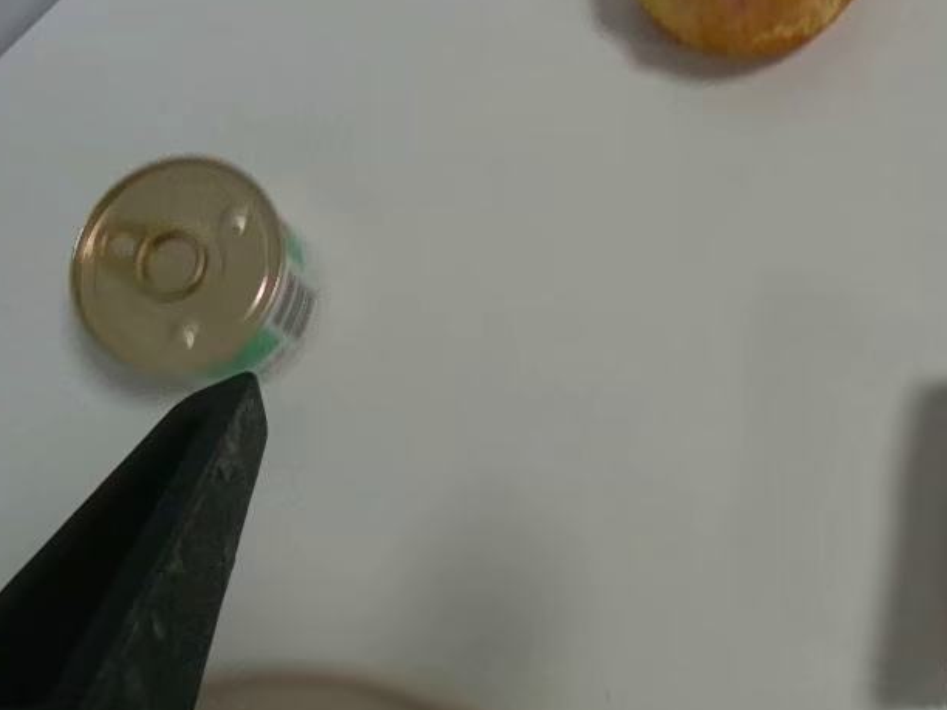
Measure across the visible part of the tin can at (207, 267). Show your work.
Actual size ≈ 7.3 cm
Edge pixels: (71, 267), (310, 267)
Apparent size = 310 - 71 = 239 px
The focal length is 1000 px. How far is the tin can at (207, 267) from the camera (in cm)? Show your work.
Depth = focal length × actual size / apparent size = 1000 × 7.3 / 239 = 30.5 cm
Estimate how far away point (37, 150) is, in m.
0.35
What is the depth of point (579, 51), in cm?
33.1
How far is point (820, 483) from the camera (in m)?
0.29
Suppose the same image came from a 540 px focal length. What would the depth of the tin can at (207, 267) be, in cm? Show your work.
Depth = focal length × actual size / apparent size = 540 × 7.3 / 239 = 16.5 cm
